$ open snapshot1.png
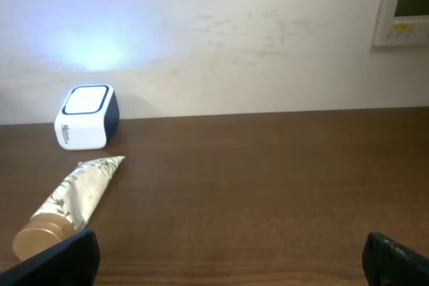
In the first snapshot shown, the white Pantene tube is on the left.
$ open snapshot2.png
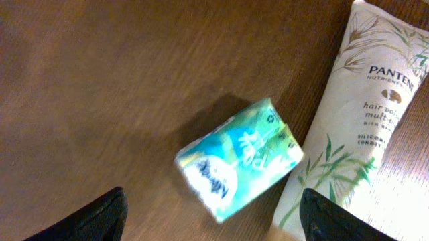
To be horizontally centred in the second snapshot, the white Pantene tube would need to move left.
